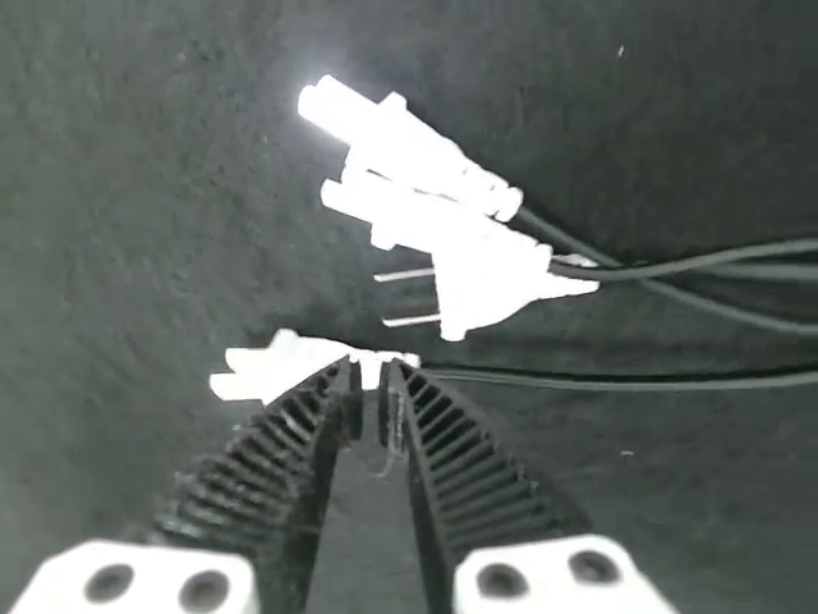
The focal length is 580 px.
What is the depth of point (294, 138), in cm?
14.6
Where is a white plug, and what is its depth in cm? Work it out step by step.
Pixel: (275, 365)
Edge pixels: (209, 375), (387, 350)
Size in the image = √((387 - 209)² + (375 - 350)²) = 180 px
Actual size ≈ 5.5 cm
Distance from the camera = focal length · actual size / size in the image = 580 · 5.5 / 180 = 17.7 cm
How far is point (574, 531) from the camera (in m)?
0.083
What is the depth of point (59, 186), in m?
0.161
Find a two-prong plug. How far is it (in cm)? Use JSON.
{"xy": [492, 288], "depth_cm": 14.4}
